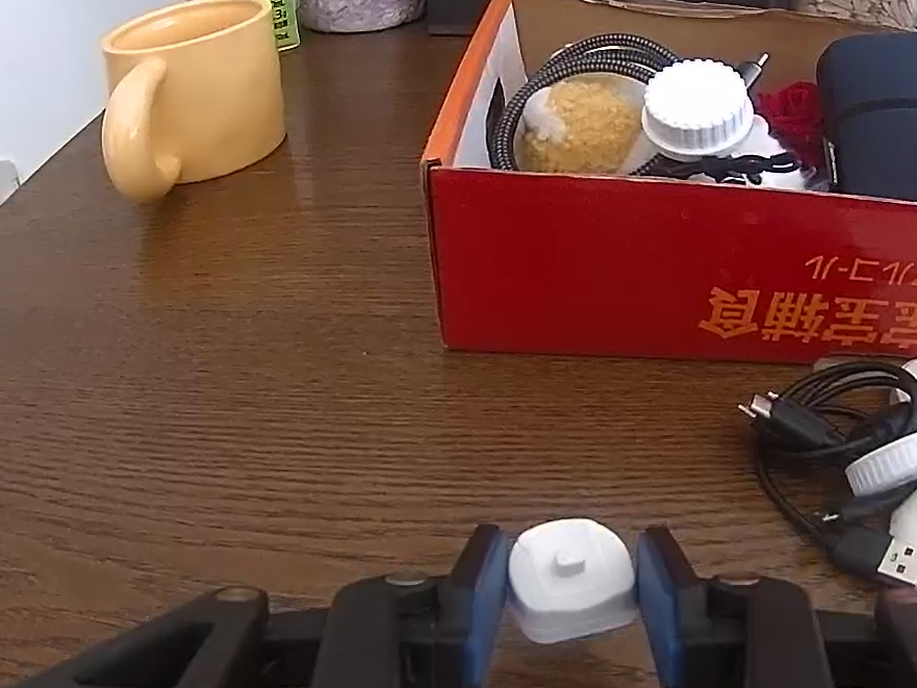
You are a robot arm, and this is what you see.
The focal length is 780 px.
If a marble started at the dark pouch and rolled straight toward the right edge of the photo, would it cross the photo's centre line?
no
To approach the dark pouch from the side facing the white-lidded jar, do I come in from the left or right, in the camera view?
left
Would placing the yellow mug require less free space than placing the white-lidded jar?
no
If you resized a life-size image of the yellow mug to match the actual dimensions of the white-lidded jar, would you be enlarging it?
no
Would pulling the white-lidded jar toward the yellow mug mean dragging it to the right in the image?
no
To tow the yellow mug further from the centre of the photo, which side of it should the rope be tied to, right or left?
left
